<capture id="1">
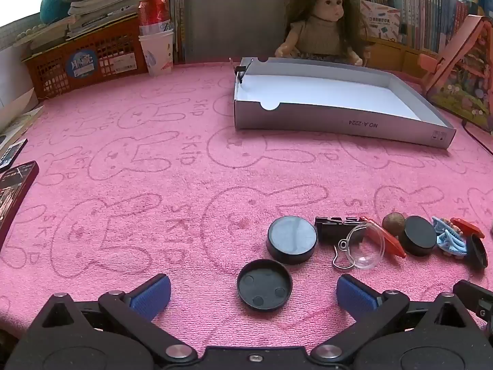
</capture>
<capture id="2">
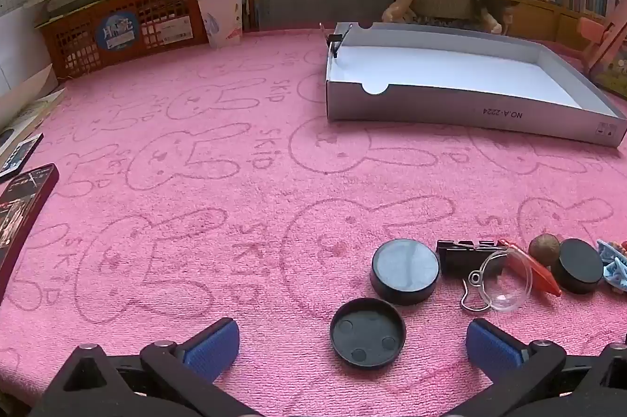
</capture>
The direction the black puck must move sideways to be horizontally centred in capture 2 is left.
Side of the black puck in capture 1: right.
